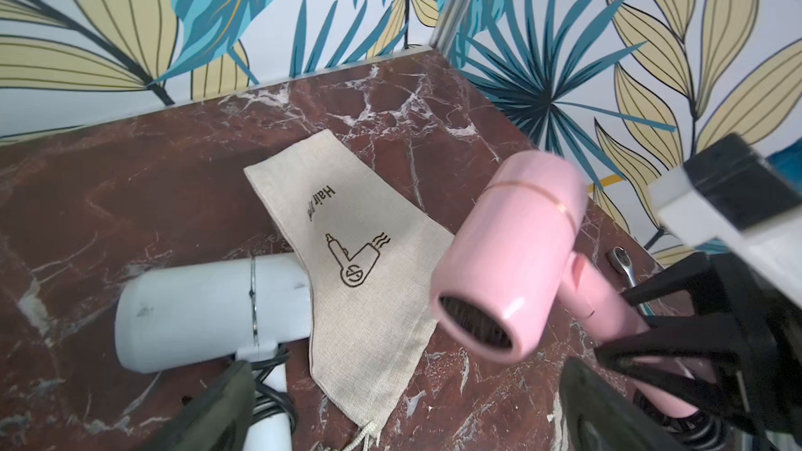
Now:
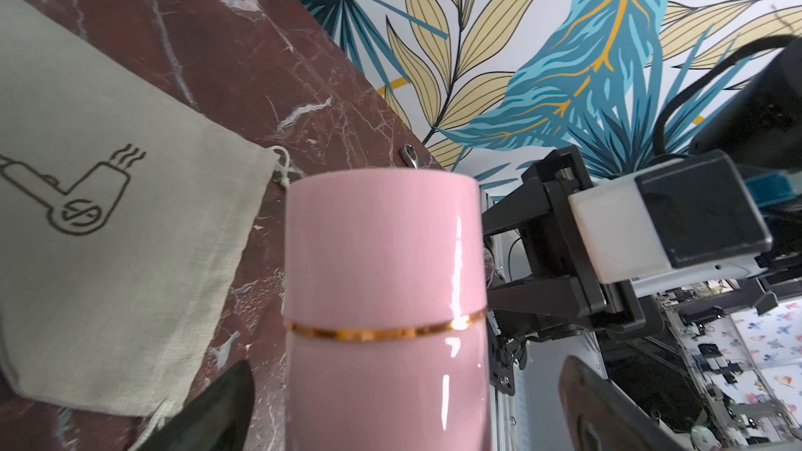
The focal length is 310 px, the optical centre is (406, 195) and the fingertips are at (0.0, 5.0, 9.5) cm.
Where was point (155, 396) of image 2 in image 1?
[366, 414]
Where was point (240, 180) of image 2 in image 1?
[441, 264]
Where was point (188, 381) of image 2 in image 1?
[387, 414]
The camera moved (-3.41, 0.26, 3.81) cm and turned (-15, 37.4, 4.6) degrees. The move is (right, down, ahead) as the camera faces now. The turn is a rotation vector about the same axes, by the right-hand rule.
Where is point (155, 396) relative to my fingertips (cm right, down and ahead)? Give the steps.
In image 1: (366, 414)
Lens distortion: small, but non-square pixels can throw off triangulation
Estimated depth ≈ 18.1 cm
Right of the camera ≈ -14.8 cm
Down from the camera ≈ 11.1 cm
From the fingertips = (right, down, depth) − fingertips = (-14.8, 11.1, 18.1) − (0.0, 5.0, 9.5) = (-14.8, 6.1, 8.6) cm
Would the fingertips close on that exact spot? no
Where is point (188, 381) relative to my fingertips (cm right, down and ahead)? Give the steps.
In image 1: (387, 414)
Lens distortion: small, but non-square pixels can throw off triangulation
Estimated depth ≈ 19.3 cm
Right of the camera ≈ -13.6 cm
Down from the camera ≈ 10.9 cm
From the fingertips = (right, down, depth) − fingertips = (-13.6, 10.9, 19.3) − (0.0, 5.0, 9.5) = (-13.6, 5.9, 9.8) cm
Would the fingertips close on that exact spot? no
